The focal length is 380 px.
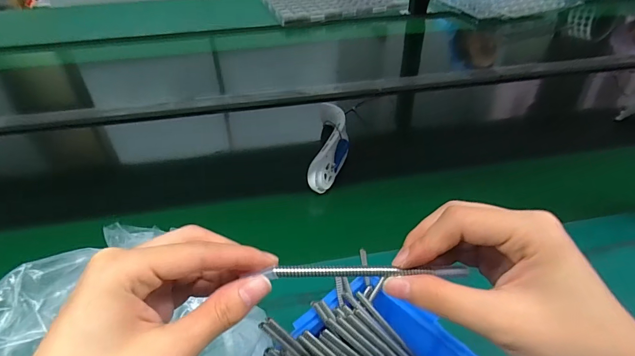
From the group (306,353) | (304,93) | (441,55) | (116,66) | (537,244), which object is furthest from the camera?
(441,55)

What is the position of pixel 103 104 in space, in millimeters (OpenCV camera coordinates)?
(-927, -317, 1623)

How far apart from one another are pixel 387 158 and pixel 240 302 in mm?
1160

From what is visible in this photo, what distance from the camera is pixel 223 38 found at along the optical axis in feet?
4.909

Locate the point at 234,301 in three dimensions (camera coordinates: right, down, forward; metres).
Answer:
(-0.041, 0.061, 0.185)

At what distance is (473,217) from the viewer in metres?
0.182

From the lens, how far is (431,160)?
1.238 m

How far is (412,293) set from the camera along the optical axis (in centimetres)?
19.4

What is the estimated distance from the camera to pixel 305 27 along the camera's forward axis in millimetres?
1135

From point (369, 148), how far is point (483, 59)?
94.1 centimetres

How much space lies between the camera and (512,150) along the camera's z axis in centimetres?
103.2

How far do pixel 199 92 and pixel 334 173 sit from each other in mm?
1303

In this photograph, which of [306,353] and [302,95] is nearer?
[306,353]

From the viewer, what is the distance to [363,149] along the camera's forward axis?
130.8 cm

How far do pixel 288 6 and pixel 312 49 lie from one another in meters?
0.430

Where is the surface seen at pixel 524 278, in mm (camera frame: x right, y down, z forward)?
(96, 47, 175)

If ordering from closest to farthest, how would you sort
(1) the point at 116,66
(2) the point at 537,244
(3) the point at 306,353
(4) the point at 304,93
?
(2) the point at 537,244, (3) the point at 306,353, (4) the point at 304,93, (1) the point at 116,66

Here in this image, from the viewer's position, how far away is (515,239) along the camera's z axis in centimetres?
17.4

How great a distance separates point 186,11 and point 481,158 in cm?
123.0

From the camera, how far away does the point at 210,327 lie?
0.174 metres

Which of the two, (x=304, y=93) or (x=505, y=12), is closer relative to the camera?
(x=304, y=93)

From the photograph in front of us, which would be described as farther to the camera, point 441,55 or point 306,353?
point 441,55

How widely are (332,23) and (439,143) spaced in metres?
0.513
